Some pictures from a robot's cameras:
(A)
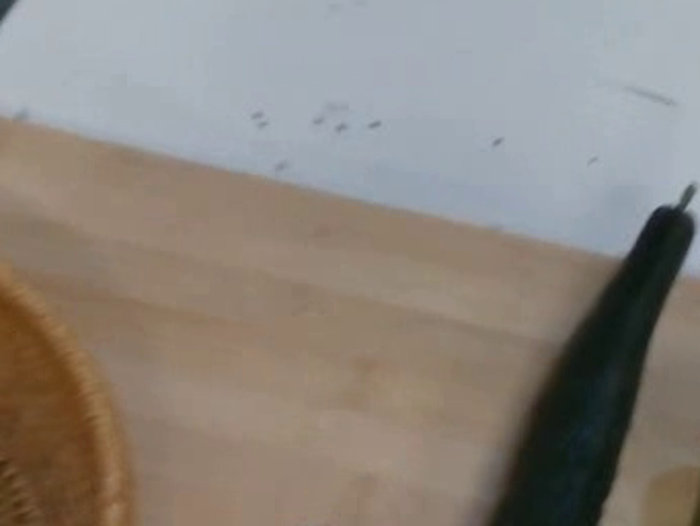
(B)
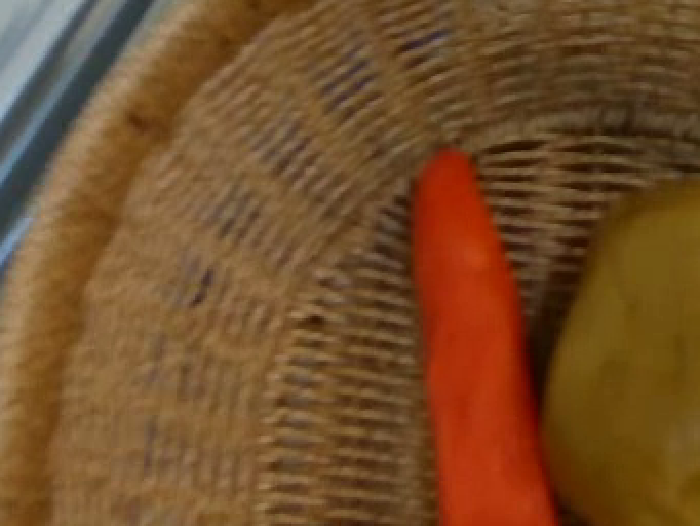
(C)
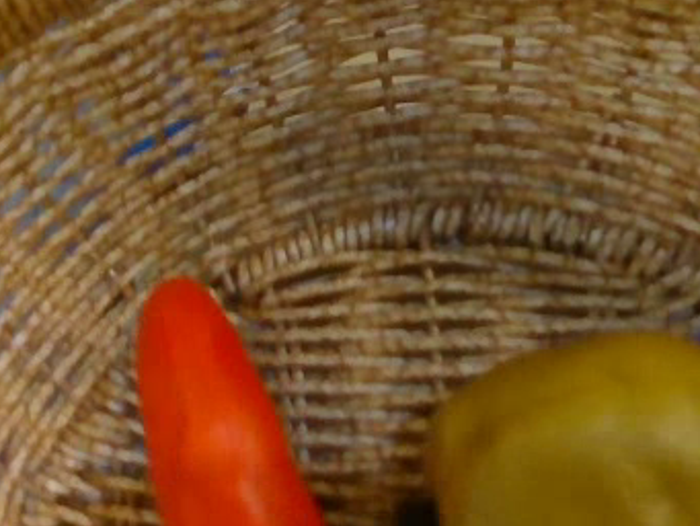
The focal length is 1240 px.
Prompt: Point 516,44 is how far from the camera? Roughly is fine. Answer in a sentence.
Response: The distance from the camera to point 516,44 is 9 inches.

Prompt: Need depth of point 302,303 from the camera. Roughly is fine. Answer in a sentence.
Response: Point 302,303 appears at a camera distance of 10 inches.

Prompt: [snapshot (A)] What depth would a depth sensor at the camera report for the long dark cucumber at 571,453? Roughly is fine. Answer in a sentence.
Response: From the look of it, the long dark cucumber at 571,453 is 17 inches from the camera.

